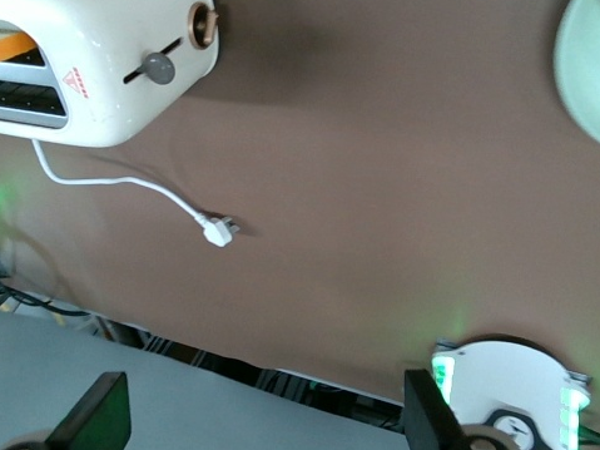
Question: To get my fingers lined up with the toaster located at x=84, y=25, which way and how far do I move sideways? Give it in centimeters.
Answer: left by 13.5

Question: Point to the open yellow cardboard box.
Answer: Not found.

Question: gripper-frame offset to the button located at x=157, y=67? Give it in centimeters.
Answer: left by 9.6 / up by 12.6 / forward by 21.3

